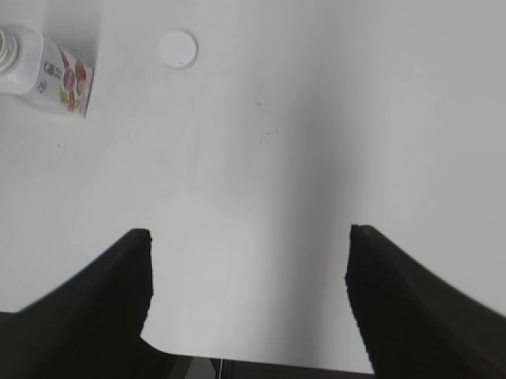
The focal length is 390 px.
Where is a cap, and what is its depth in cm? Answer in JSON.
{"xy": [178, 49], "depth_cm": 40.0}
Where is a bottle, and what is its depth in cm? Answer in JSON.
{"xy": [43, 71], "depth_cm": 31.5}
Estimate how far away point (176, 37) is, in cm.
40.1
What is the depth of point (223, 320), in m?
0.388
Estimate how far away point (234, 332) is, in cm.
38.7
